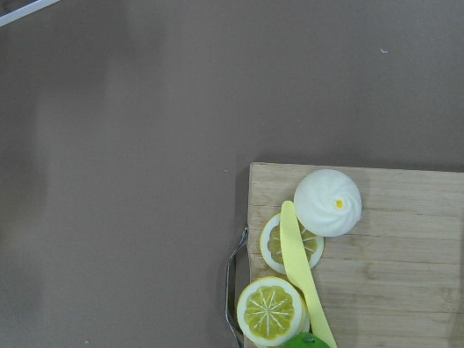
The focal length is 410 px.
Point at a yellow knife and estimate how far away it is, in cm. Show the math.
Position in the image: (296, 260)
Edge pixels: (291, 280), (311, 274)
Size in pixels = sqrt((311 - 291)^2 + (280 - 274)^2) = 21 px
True size ≈ 1.9 cm
Depth = focal length * true size / size in pixels = 410 * 1.9 / 21 = 37.1 cm
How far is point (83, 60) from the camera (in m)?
0.405
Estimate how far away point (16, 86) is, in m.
0.401
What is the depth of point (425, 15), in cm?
41.6
